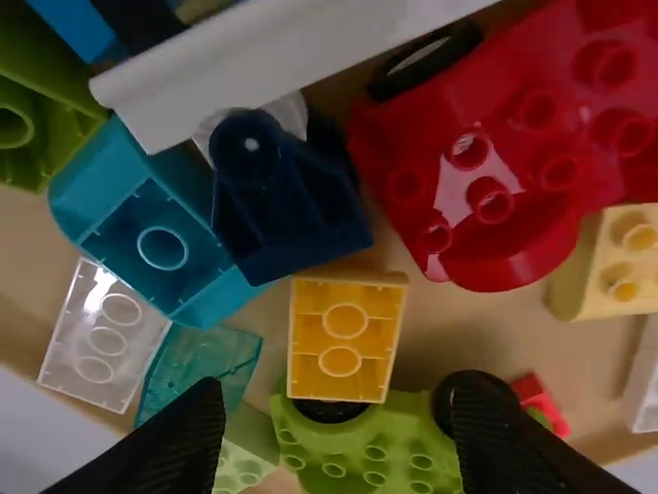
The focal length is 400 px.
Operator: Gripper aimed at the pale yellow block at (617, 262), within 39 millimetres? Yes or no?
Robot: No.
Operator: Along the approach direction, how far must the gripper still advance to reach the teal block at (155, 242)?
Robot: 2.2 centimetres.
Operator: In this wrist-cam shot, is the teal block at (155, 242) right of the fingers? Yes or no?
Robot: No.
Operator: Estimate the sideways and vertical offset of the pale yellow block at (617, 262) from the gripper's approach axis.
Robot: 7.7 centimetres right; 2.1 centimetres up.
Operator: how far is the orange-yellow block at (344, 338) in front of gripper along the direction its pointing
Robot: 2.7 centimetres.
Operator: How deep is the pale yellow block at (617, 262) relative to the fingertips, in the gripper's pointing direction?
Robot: 2.7 centimetres.
